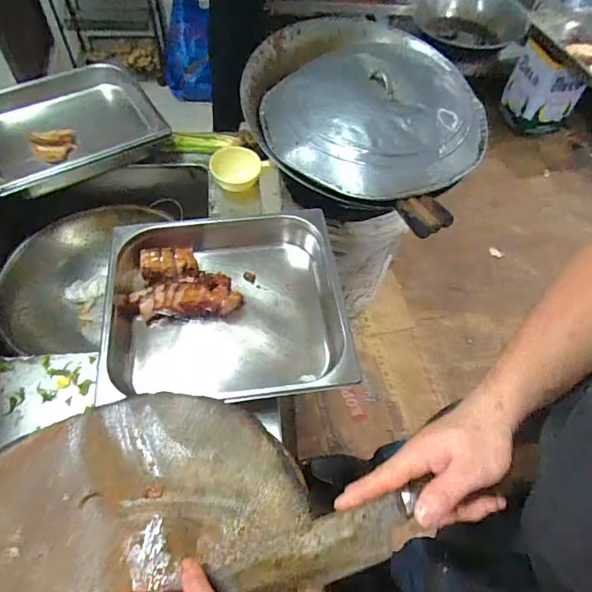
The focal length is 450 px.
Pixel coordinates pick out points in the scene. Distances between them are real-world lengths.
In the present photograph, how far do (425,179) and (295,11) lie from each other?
1.670 m

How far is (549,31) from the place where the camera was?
7.132 ft

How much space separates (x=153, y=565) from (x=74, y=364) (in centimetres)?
38.2

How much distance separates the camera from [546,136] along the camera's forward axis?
2232mm

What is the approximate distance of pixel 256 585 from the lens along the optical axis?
35.3 cm

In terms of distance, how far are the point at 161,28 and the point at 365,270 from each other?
1906 mm

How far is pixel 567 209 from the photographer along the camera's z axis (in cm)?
190.7

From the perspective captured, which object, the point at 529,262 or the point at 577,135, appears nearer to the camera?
the point at 529,262

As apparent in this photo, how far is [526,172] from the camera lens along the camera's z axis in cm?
229.6

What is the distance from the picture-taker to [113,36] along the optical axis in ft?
7.576

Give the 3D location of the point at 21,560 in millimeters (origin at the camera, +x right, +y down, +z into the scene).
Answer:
(-221, 213, 362)

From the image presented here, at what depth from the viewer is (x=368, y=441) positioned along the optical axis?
136.7 cm

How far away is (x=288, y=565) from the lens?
36.0 centimetres

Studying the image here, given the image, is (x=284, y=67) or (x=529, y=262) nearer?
(x=284, y=67)

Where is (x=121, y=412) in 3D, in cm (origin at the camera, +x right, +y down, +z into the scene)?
(-16.7, 11.1, 43.0)

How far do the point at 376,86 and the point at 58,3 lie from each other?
1.905 metres

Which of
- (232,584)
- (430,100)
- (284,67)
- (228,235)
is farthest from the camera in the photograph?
(284,67)

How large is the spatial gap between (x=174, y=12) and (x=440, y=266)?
1.869 metres

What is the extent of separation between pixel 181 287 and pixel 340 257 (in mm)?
622

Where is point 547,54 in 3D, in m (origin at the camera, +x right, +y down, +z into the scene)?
(1.208, -1.161, 2.158)

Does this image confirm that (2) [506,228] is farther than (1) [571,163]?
No

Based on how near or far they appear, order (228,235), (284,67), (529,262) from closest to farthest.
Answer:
(228,235) → (284,67) → (529,262)

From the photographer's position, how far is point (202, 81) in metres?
2.199
